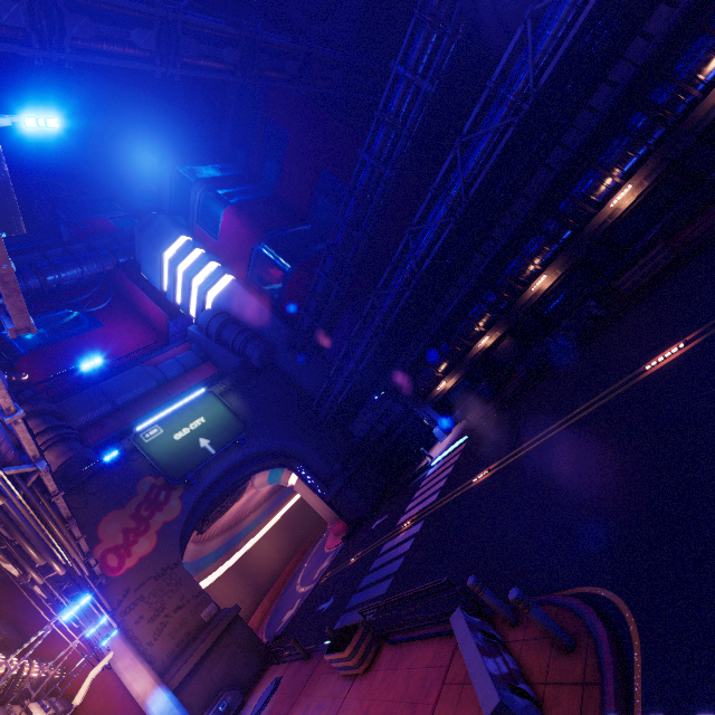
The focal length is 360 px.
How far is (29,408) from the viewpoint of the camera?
24.0 metres

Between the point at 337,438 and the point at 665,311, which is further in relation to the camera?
the point at 337,438

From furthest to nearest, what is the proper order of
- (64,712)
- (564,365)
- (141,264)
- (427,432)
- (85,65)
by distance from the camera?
(85,65) > (141,264) > (427,432) > (64,712) > (564,365)

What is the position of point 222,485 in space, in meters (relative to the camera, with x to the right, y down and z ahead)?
(-11.80, 11.21, 31.33)

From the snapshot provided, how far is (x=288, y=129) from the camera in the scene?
37.6 meters

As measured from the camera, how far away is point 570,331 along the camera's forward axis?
17.4 metres

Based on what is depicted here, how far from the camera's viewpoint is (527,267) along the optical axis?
20078 mm

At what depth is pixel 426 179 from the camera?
33219 millimetres

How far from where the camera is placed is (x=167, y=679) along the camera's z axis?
20719mm

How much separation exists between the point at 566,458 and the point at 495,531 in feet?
9.69

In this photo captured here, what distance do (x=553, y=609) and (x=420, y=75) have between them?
1002 inches

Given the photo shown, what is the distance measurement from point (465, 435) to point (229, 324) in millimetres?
25143

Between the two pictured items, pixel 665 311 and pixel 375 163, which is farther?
pixel 375 163

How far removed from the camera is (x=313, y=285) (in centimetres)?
3203

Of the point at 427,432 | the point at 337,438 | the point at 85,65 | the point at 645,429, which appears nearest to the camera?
the point at 645,429

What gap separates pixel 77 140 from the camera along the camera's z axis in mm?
58156

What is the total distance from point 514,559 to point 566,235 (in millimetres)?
16570

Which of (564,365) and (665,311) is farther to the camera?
(564,365)

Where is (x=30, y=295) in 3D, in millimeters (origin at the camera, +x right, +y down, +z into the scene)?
(-36334, -6894, 39750)

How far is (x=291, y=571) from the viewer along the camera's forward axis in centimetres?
5762

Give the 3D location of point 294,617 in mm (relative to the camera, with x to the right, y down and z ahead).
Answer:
(-4941, 20332, 27984)

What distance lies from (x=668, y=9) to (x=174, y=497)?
122 feet

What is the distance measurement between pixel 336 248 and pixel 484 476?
21003mm
